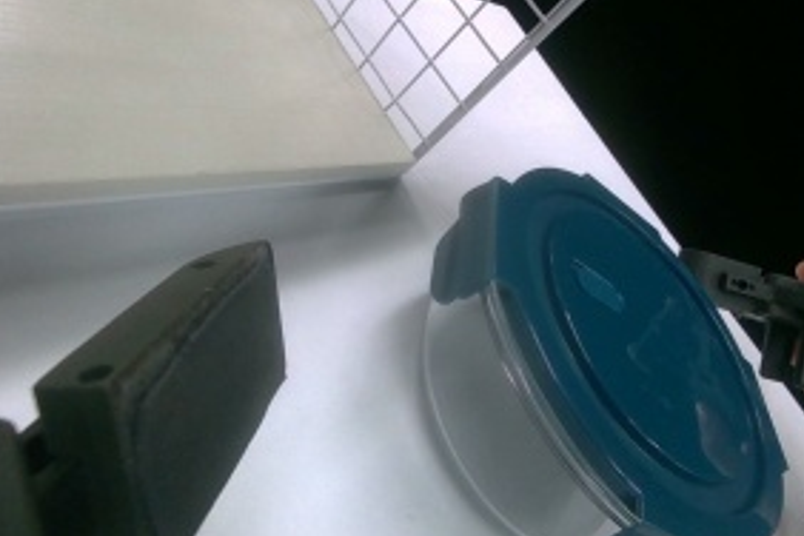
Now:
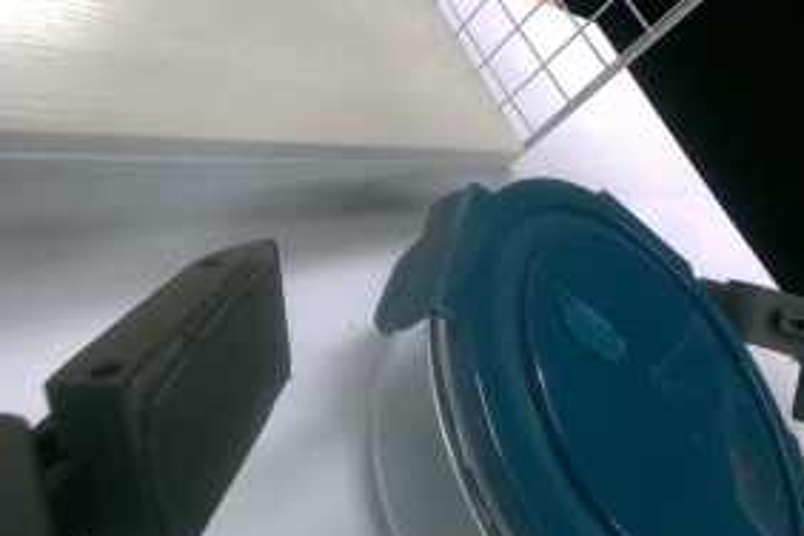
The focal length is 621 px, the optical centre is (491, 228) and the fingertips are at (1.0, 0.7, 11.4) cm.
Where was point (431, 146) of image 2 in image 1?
[312, 165]
